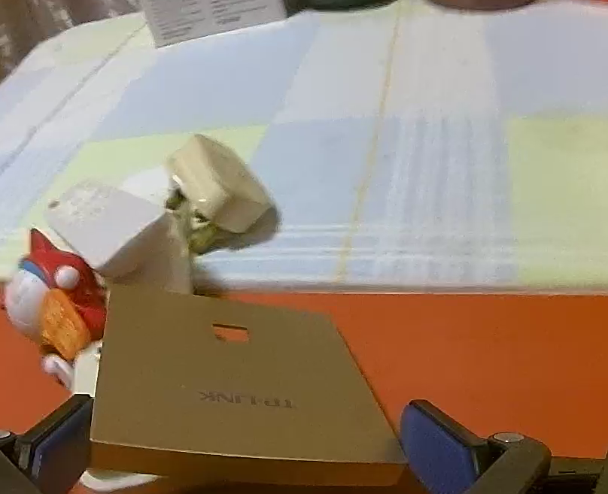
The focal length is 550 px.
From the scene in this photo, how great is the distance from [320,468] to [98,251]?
0.452ft

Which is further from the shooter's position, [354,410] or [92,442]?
[354,410]

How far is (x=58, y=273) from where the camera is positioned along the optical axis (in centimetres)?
21.9

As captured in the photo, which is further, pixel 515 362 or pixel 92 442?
pixel 515 362

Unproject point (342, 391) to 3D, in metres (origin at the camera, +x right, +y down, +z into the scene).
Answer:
(0.011, 0.041, 0.159)

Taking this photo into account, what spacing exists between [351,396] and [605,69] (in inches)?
12.48

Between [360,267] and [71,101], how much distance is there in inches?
13.72

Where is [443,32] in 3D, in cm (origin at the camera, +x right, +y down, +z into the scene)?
(11.4, -17.1, 42.0)

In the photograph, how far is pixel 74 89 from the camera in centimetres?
48.9

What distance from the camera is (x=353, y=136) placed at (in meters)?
0.329

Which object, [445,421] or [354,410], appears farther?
[354,410]

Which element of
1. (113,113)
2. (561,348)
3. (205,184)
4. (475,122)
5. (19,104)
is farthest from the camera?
(19,104)

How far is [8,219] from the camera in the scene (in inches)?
13.51

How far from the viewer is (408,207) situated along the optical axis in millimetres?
272

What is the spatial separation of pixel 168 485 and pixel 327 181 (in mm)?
179

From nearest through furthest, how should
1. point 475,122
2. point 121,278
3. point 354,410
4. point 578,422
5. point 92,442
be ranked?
point 92,442
point 354,410
point 578,422
point 121,278
point 475,122

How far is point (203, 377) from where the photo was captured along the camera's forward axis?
0.481ft

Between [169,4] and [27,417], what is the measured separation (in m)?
0.406

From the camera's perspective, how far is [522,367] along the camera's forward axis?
196 millimetres

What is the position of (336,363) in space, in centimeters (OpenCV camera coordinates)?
(1.0, 3.6, 17.3)

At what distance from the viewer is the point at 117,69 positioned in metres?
0.500

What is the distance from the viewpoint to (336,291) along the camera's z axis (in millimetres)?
243

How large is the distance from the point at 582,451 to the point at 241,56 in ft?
1.296
